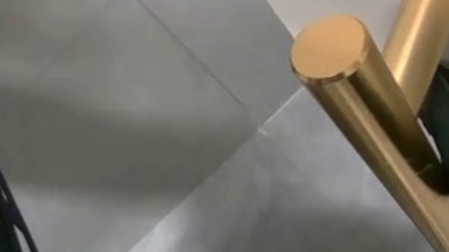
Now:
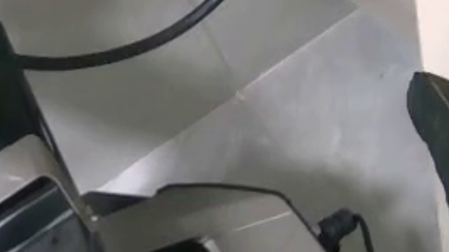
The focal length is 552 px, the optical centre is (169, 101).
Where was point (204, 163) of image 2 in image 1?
[223, 226]
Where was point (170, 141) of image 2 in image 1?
[188, 203]
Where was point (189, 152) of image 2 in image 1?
[207, 213]
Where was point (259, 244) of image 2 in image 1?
out of view
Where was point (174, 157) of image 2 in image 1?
[192, 219]
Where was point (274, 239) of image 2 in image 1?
out of view
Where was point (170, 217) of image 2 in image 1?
out of view
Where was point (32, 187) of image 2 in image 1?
out of view
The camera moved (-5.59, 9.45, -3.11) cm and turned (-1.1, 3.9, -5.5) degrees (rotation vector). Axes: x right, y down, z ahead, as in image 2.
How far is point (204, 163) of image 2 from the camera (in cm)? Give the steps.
Match in image 1: (223, 226)
Lens distortion: small
Without the rotation = (223, 226) rotated by (1.1, -3.9, 5.5) degrees = (174, 217)
Shift in y = 217 - 163 = 54 px
Pixels from centre = 217 - 101 = 116 px
Depth = (focal length · move down - pixels from centre · move ahead) / shift = (552 · 9.45 - 116 · (-3.11)) / 54 = (5216.4 - (-360.76)) / 54 = 5577.16 / 54 = 103.3 cm
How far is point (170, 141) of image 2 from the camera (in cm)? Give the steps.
Match in image 1: (188, 203)
Lens distortion: small
Without the rotation = (188, 203) rotated by (1.1, -3.9, 5.5) degrees = (141, 192)
Shift in y = 192 - 141 = 51 px
Pixels from centre = 192 - 101 = 91 px
Depth = (focal length · move down - pixels from centre · move ahead) / shift = (552 · 9.45 - 91 · (-3.11)) / 51 = (5216.4 - (-283.01)) / 51 = 5499.41 / 51 = 107.8 cm
